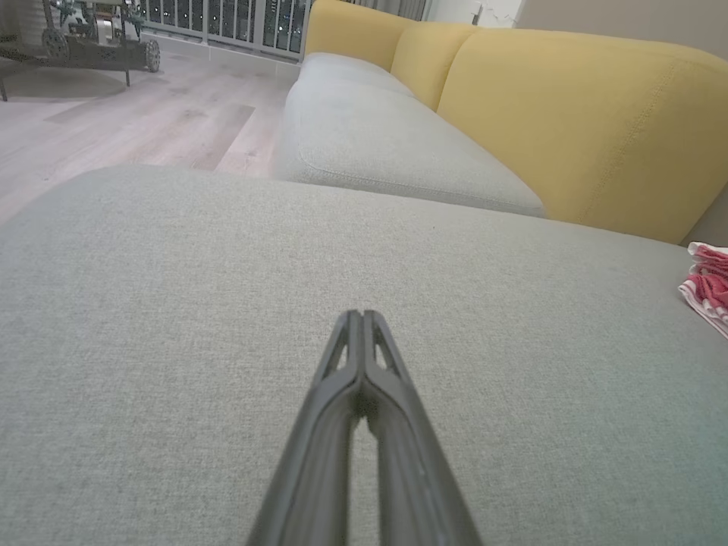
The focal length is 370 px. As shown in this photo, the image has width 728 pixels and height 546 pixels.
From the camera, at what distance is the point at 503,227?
47.2 centimetres

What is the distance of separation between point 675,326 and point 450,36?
1.712 m

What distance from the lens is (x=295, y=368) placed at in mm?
229

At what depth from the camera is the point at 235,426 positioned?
195 mm

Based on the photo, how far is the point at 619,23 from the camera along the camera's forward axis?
1108 mm

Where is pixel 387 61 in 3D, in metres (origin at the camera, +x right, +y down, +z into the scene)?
(0.165, -1.538, 2.645)

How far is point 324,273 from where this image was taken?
30.9 cm

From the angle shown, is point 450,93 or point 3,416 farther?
point 450,93

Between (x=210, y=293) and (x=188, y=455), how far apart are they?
0.376 ft

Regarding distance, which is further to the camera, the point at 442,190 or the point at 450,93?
the point at 450,93

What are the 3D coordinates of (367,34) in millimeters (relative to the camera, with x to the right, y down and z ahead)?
(22, -1693, 2571)

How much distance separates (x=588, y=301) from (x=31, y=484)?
16.72 inches

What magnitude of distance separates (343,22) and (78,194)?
278.3 centimetres

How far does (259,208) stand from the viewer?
387 mm

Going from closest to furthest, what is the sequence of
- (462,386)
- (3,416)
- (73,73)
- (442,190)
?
(3,416), (462,386), (442,190), (73,73)

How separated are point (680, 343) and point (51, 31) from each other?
3.323 m

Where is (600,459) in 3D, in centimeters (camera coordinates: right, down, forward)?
(14.9, 11.8, 23.4)

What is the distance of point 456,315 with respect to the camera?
302mm

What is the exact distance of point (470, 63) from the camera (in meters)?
1.367

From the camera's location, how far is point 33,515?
0.486 feet

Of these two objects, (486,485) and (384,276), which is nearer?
(486,485)

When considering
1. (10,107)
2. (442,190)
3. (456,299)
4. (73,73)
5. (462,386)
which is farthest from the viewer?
(73,73)

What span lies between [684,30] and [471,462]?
1.234m
